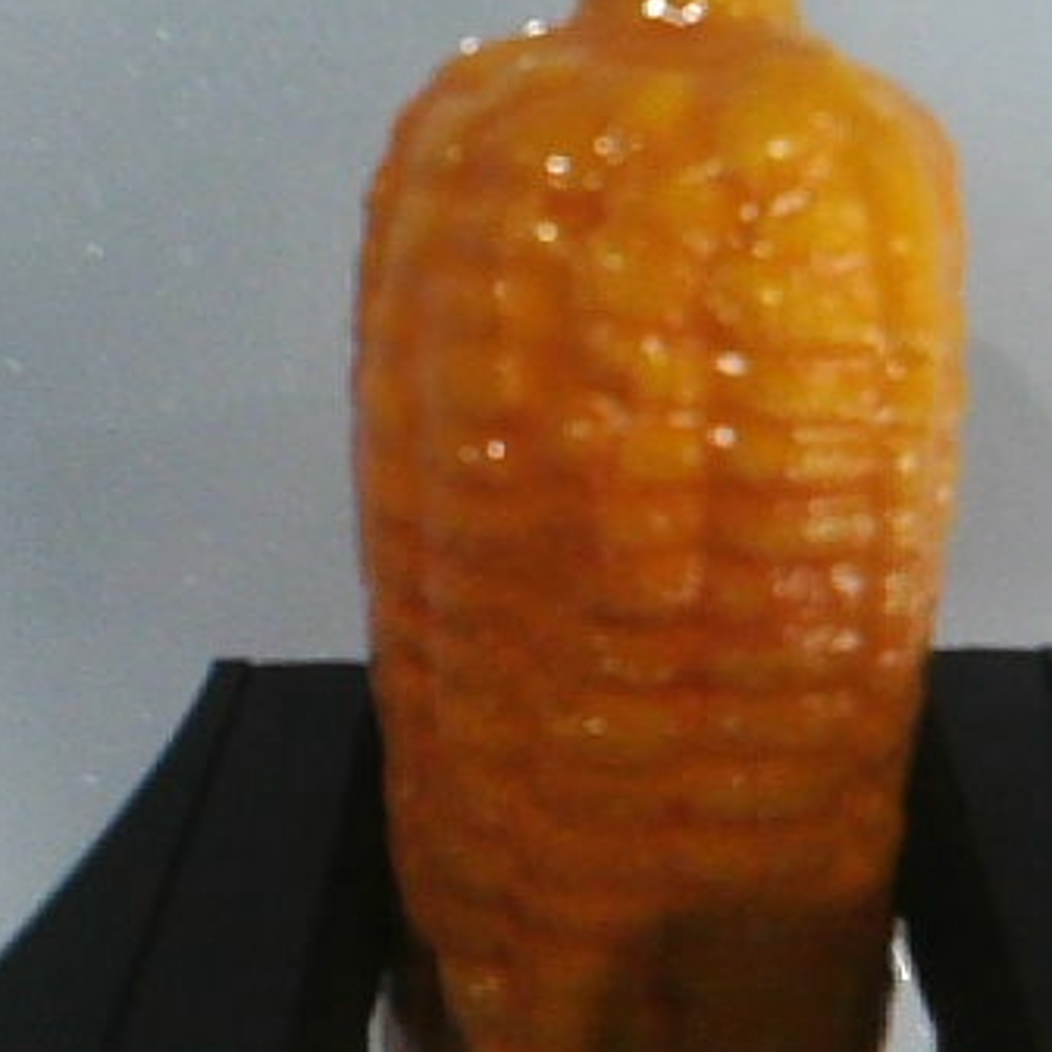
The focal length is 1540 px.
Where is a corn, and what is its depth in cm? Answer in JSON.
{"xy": [665, 327], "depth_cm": 8.7}
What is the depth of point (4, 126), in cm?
16.0
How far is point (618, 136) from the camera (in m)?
0.089
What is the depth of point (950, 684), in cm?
10.6
